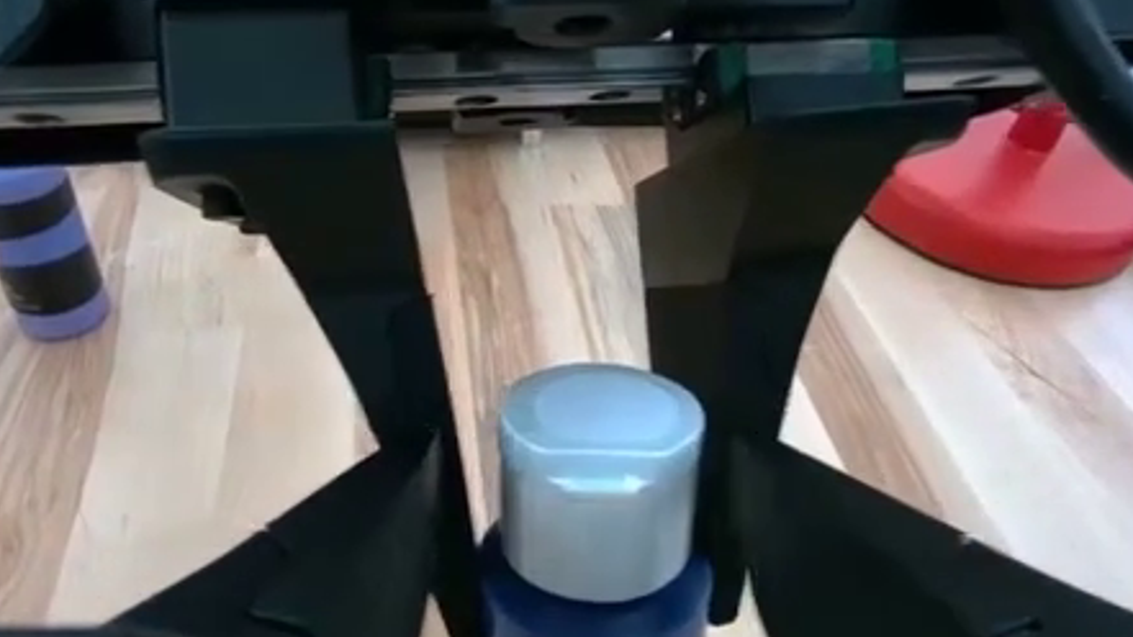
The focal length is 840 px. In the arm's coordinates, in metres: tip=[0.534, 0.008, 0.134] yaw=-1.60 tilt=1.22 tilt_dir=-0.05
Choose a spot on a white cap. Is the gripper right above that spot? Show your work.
White cap: at (602, 461)
Going straight down, the gripper lands at: (594, 465)
Error right in the image ≈ 0.000 m
Error up in the image ≈ -0.003 m
Image right, in the arm's axes = (cos(yaw), sin(yaw)) = (cos(-1.60), sin(-1.60)) = (-0.029, -1.000)
Image up, in the arm's axes = (-sin(yaw), cos(yaw)) = (1.000, -0.029)
Move = error right × image right + error up × image up = 0.000 × (-0.029, -1.000) + (-0.003) × (1.000, -0.029) = (-0.003, 0.000) m
Goal = tip + move = (0.534, 0.008) + (-0.003, 0.000) = (0.531, 0.008) m
Length of the move = √((-0.003)² + 0.000²) = 0.003 m
Lined up (within 0.02 m)? 0.003 < 0.02, so yes
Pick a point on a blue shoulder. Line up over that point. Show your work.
Blue shoulder: at (594, 630)
Going straight down, the gripper lands at: (594, 465)
Error right in the image ≈ 0.001 m
Error up in the image ≈ -0.015 m
Image right, in the arm's axes = (cos(yaw), sin(yaw)) = (cos(-1.60), sin(-1.60)) = (-0.029, -1.000)
Image up, in the arm's axes = (-sin(yaw), cos(yaw)) = (1.000, -0.029)
Move = error right × image right + error up × image up = 0.001 × (-0.029, -1.000) + (-0.015) × (1.000, -0.029) = (-0.015, -0.001) m
Goal = tip + move = (0.534, 0.008) + (-0.015, -0.001) = (0.519, 0.007) m
Length of the move = √((-0.015)² + (-0.001)²) = 0.015 m
Lined up already (within 0.02 m)? 0.015 < 0.02, so yes
